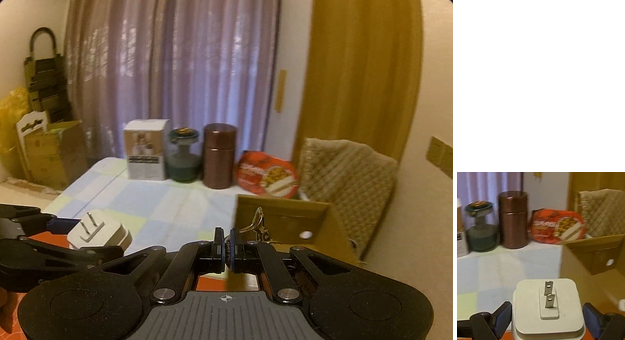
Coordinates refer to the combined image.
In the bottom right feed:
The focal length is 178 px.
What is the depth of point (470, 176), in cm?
116.3
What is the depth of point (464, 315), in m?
0.376
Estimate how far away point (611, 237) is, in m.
0.470
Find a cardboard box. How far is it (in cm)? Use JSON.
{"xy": [602, 254], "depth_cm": 49.3}
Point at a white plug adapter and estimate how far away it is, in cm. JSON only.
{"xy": [547, 321], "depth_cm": 12.7}
